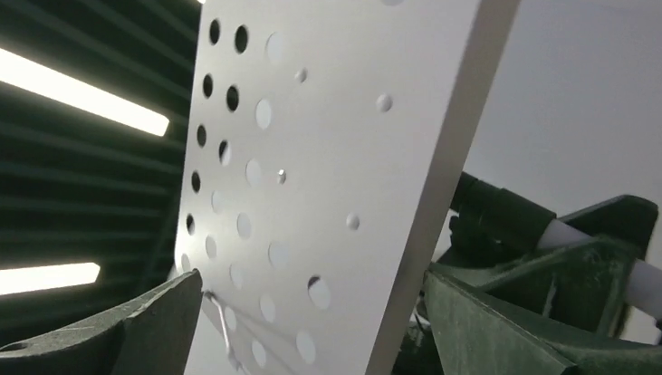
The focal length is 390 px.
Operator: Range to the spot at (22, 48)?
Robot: 1.20 metres
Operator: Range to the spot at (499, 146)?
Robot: 0.69 metres
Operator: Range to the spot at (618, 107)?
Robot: 0.64 metres
